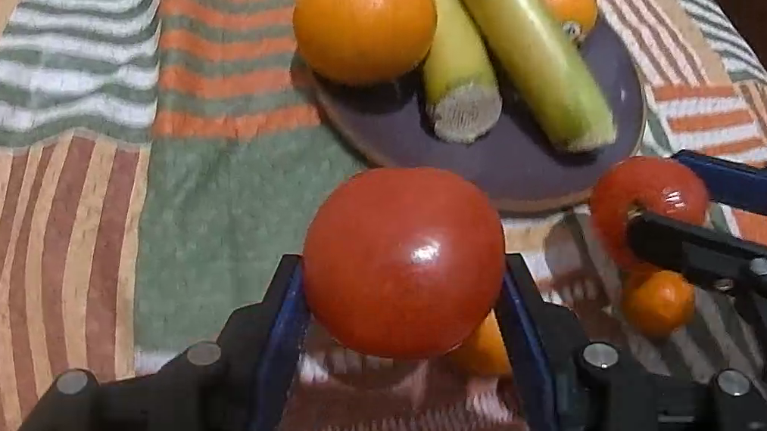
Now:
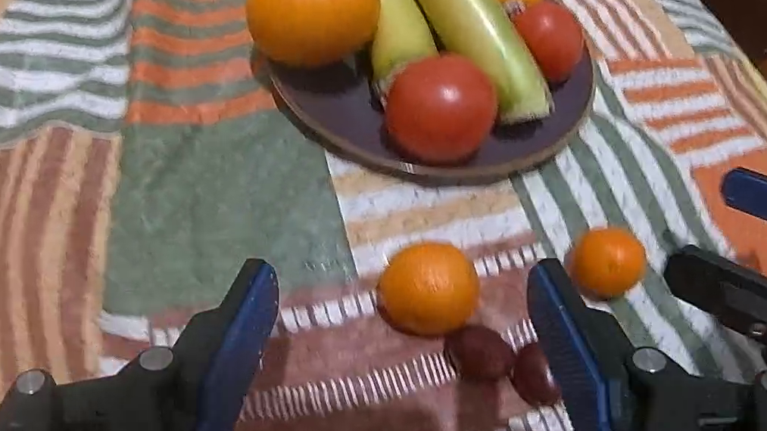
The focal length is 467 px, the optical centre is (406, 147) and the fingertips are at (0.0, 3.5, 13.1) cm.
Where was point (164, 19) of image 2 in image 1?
[196, 19]
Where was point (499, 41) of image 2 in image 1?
[564, 65]
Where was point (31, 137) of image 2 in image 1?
[48, 144]
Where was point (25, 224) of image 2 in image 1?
[43, 243]
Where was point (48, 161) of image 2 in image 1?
[69, 173]
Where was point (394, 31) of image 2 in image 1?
[449, 48]
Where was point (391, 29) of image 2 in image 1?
[445, 47]
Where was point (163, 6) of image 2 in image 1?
[195, 5]
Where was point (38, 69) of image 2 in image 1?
[56, 67]
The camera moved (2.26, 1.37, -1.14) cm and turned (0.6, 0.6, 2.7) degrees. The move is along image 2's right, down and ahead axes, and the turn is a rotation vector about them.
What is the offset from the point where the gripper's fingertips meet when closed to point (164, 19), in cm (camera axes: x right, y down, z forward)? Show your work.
Match in image 1: (196, 19)
Lens distortion: too large to triangulate
Estimated depth ≈ 24.1 cm
Right of the camera ≈ -14.2 cm
Down from the camera ≈ -7.6 cm
From the fingertips = (right, down, depth) − fingertips = (-14.2, -7.6, 24.1) − (0.0, 3.5, 13.1) = (-14.2, -11.1, 11.0) cm
Is that point where the fingertips would close? no
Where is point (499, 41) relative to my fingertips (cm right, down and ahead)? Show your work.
Match in image 1: (564, 65)
Lens distortion: small
Corrected for the turn = (564, 65) rotated by (-0.6, -0.6, -2.7) degrees = (554, 63)
Parallax in x = 554 − 499 = 55 px
Pixels from centre = 554 − 406 = 148 px
Depth = (focal length × move right − pixels from centre × move ahead) ÷ parallax = (467 × 2.26 − 148 × (-1.14)) ÷ 55 = (1055.42 − (-168.72)) ÷ 55 = 1224.14 ÷ 55 = 22.3 cm
Right of the camera ≈ 4.6 cm
Down from the camera ≈ -5.3 cm
From the fingertips = (right, down, depth) − fingertips = (4.6, -5.3, 22.3) − (0.0, 3.5, 13.1) = (4.6, -8.8, 9.2) cm
Is that point where the fingertips would close? no
